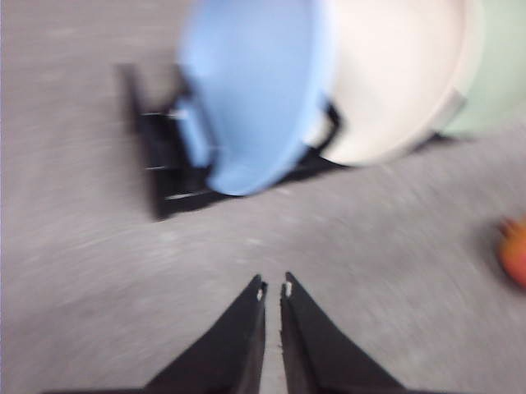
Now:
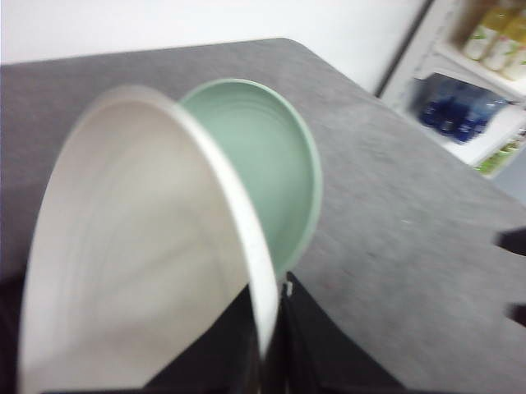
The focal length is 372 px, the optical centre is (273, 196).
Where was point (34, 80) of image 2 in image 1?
out of view
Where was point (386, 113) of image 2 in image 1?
out of view
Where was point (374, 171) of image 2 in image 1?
out of view
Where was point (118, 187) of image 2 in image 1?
out of view
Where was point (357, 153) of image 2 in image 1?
out of view
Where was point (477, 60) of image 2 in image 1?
out of view
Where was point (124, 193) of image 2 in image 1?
out of view
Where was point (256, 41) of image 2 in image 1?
out of view
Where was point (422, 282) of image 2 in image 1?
out of view
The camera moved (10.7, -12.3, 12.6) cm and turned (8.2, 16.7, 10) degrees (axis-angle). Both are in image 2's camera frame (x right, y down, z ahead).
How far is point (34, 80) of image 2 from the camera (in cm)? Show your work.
In image 1: out of view, so can't triangulate
Estimated depth ≈ 52.9 cm
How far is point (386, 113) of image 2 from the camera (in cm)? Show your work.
In image 1: out of view, so can't triangulate
Estimated depth ≈ 80.5 cm
